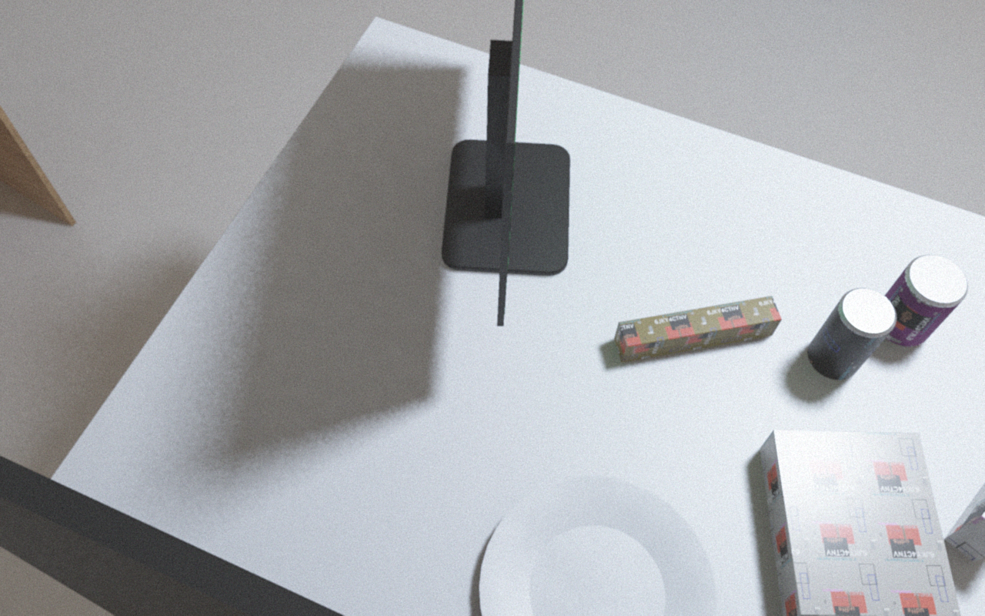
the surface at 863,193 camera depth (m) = 1.29
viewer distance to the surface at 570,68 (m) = 2.52
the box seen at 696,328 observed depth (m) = 1.13
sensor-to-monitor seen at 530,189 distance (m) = 1.27
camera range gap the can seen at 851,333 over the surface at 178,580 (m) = 0.55
